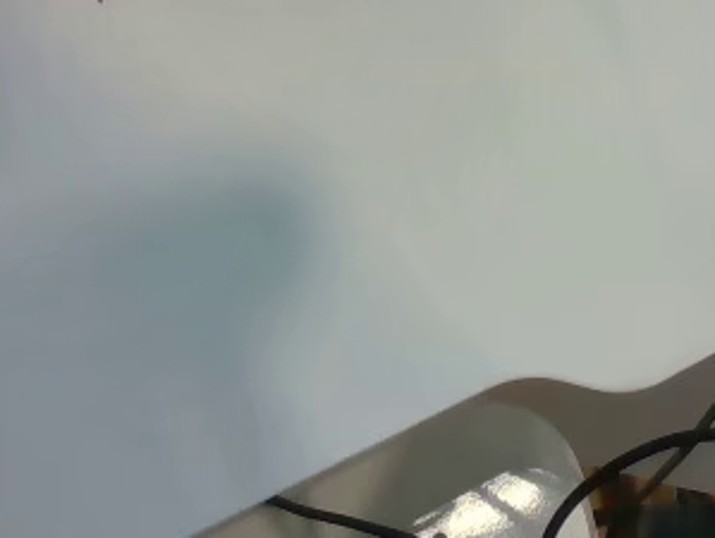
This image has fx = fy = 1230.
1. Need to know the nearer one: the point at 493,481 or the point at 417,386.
the point at 417,386
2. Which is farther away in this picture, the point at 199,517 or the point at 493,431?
the point at 493,431
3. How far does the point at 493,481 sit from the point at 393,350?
about 15.2 cm
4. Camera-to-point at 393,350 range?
about 30.4 cm
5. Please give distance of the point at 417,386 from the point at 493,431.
about 13.5 cm
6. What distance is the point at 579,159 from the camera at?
about 32.5 cm
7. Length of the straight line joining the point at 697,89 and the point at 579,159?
about 4.6 cm
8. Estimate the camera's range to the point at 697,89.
about 34.2 cm
